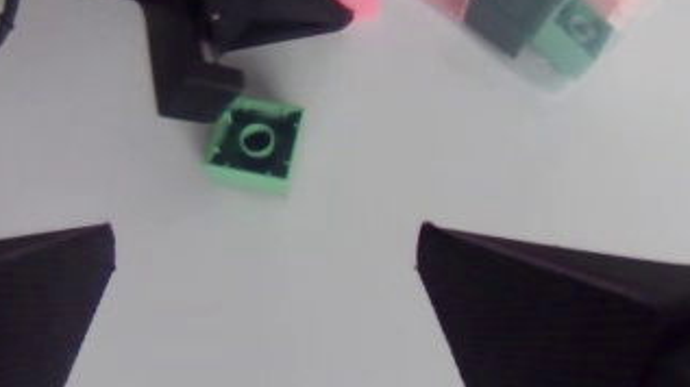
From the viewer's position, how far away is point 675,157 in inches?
8.71

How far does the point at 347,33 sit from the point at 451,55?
0.052 m

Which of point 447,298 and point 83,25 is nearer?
point 447,298

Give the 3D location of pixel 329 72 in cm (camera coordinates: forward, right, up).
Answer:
(22.2, -0.7, 5.5)

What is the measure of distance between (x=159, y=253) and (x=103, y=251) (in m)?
0.085

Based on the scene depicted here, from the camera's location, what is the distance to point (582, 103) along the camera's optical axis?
0.227m

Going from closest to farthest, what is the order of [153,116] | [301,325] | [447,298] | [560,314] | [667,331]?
[667,331], [560,314], [447,298], [301,325], [153,116]

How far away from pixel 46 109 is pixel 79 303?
155 mm

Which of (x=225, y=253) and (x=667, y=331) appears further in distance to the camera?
(x=225, y=253)

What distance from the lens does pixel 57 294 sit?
0.267 ft

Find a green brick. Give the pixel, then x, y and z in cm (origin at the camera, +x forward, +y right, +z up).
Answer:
(253, 146), at (18.7, -3.5, 1.8)

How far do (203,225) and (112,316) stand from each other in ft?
0.173

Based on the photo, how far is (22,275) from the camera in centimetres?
6.8

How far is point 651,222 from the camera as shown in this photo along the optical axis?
208mm

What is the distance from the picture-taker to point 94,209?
0.190 meters

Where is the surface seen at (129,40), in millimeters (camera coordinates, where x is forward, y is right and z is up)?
(220, -106, 75)

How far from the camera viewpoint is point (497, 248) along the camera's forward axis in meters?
0.087

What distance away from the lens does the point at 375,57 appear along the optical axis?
22.7 cm
